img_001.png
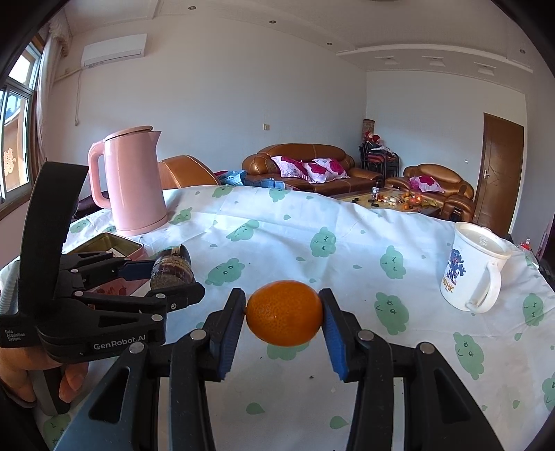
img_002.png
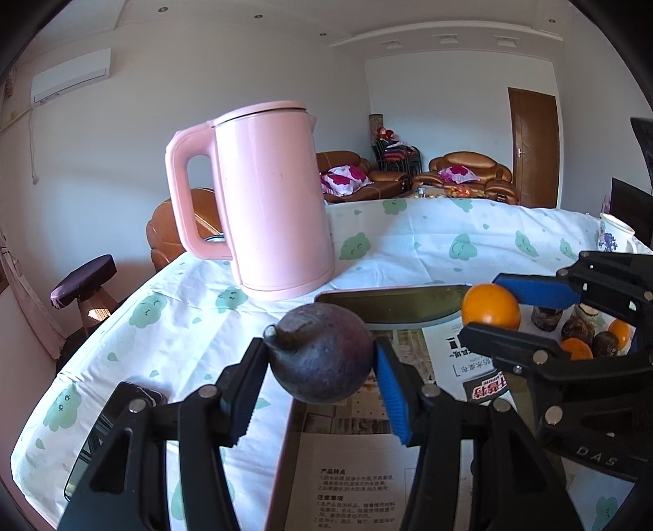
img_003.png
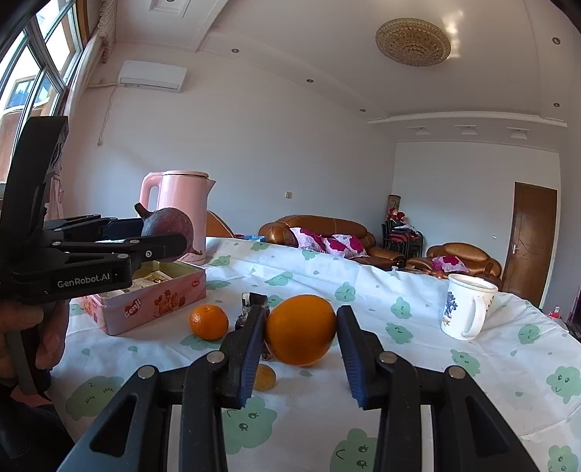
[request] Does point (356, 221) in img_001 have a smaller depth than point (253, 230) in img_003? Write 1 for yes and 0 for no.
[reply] 1
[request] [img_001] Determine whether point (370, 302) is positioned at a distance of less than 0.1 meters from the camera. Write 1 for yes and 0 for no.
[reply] 0
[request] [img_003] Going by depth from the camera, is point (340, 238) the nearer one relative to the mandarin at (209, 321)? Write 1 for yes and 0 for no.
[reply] 0
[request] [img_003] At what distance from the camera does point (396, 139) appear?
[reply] About 4.402 meters
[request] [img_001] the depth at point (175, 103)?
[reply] About 1.902 meters
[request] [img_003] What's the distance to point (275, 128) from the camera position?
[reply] About 2.979 meters
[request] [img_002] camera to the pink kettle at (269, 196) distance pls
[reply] About 0.258 meters
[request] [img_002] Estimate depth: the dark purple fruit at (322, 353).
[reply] About 0.098 meters
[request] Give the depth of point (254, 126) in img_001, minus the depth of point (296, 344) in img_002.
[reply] 2.526 meters
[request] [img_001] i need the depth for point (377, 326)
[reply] About 0.194 meters
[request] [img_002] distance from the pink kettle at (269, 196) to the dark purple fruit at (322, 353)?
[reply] About 0.208 meters
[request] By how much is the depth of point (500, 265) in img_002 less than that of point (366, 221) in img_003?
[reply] 3.955 meters
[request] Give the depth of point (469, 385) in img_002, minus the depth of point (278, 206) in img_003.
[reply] -3.022 meters
